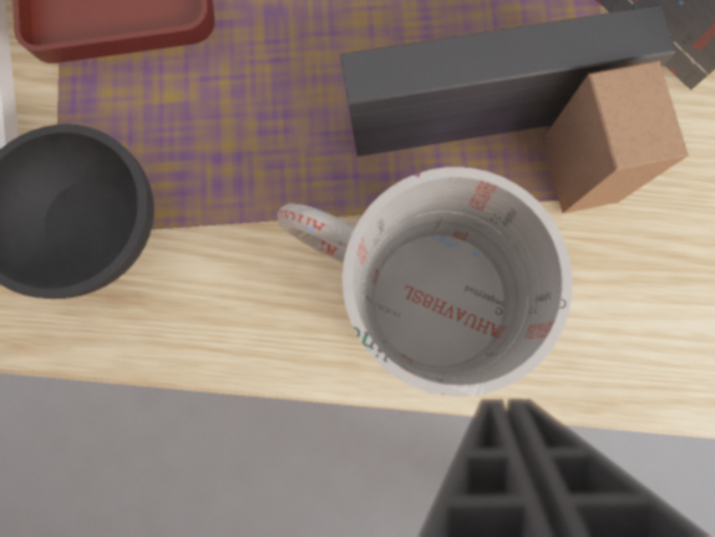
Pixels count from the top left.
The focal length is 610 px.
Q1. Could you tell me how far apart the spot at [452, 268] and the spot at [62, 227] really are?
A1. 203 mm

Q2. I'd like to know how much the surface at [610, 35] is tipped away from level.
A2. 0°

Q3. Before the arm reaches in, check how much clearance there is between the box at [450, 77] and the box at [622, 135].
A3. 6 mm

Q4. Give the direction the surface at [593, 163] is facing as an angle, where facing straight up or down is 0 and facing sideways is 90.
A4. 90°

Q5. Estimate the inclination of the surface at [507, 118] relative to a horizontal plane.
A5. 90°

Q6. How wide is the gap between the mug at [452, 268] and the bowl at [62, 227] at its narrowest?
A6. 68 mm

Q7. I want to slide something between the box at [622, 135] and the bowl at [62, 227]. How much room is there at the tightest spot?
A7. 202 mm

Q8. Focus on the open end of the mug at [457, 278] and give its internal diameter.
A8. 76 mm

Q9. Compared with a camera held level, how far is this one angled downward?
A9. 82°

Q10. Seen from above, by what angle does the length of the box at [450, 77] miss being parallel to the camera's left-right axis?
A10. 9°

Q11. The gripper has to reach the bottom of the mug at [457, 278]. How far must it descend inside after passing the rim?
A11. 89 mm

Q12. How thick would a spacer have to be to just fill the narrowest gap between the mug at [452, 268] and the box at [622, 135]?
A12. 38 mm

